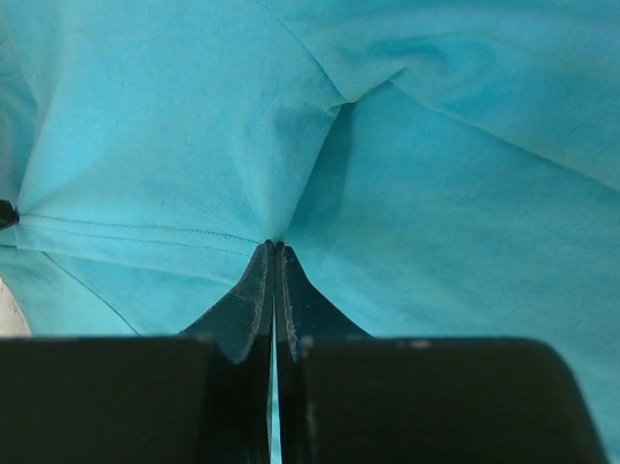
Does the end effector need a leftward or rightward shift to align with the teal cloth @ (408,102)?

right

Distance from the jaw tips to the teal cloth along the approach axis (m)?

0.032

